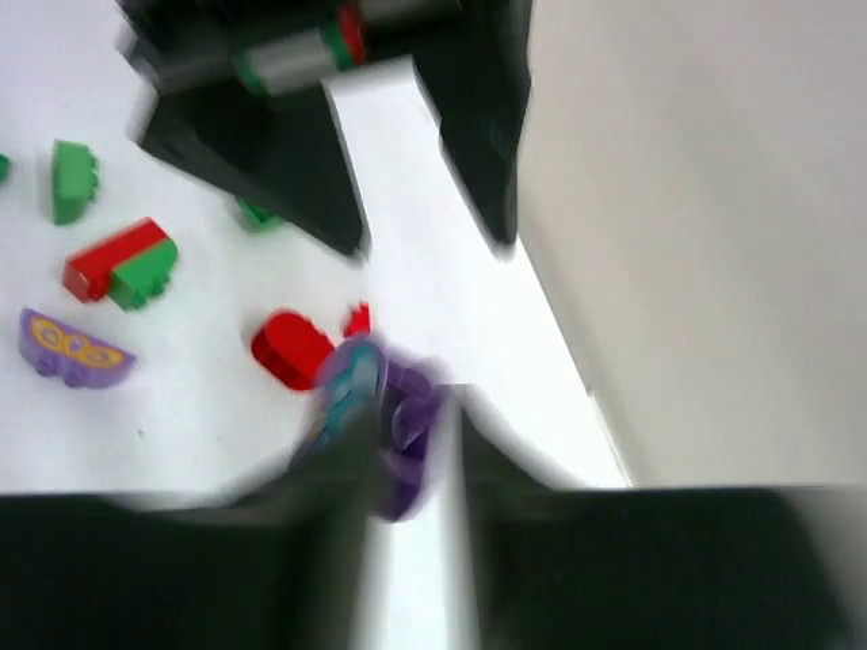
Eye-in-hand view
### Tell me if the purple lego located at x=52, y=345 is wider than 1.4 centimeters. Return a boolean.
True

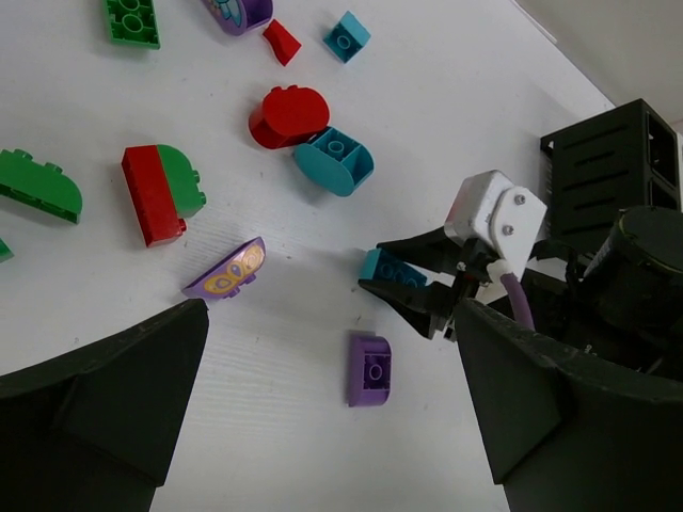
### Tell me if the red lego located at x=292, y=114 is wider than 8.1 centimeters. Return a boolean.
False

